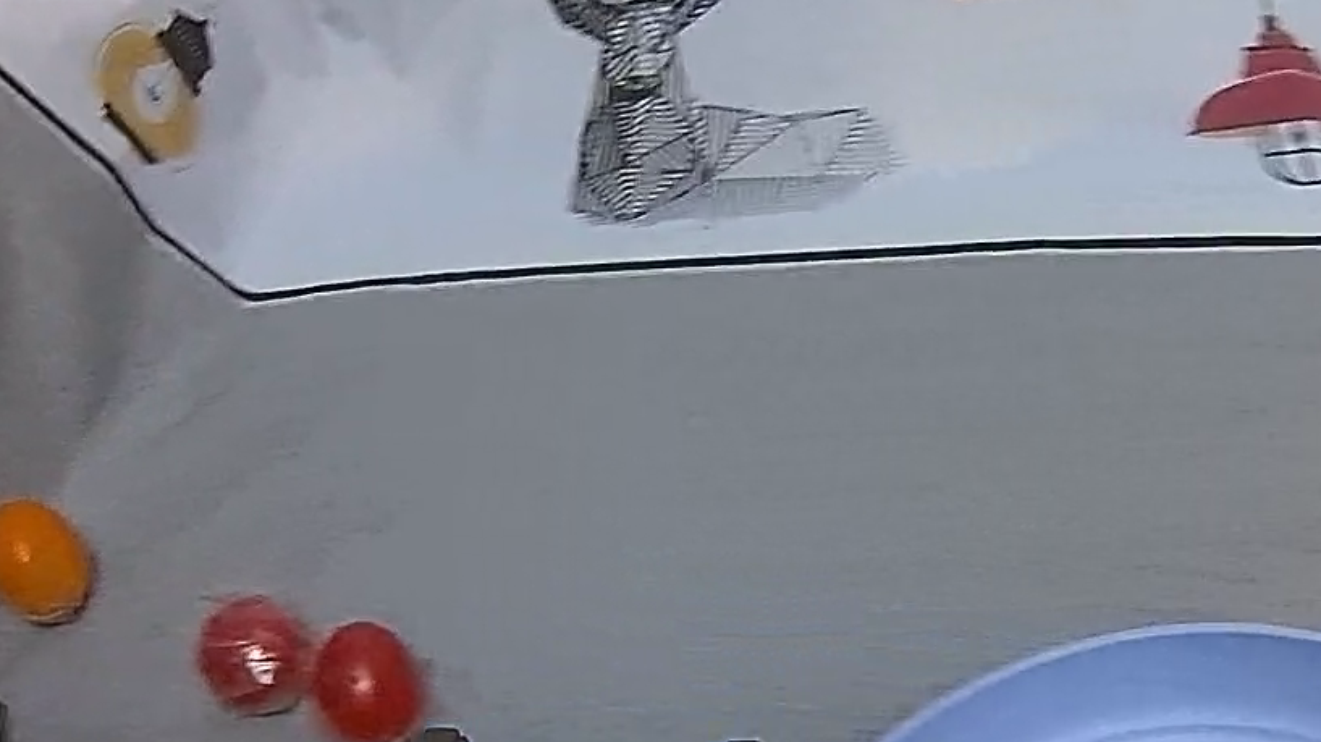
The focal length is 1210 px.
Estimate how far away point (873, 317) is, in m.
0.373
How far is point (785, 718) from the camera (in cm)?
28.2
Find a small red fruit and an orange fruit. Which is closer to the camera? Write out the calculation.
Small red fruit: at (366, 671), depth ≈ 29.2 cm
Orange fruit: at (34, 555), depth ≈ 36.1 cm
Comparison: 29.2 < 36.1
Answer: small red fruit
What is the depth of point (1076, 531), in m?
0.296
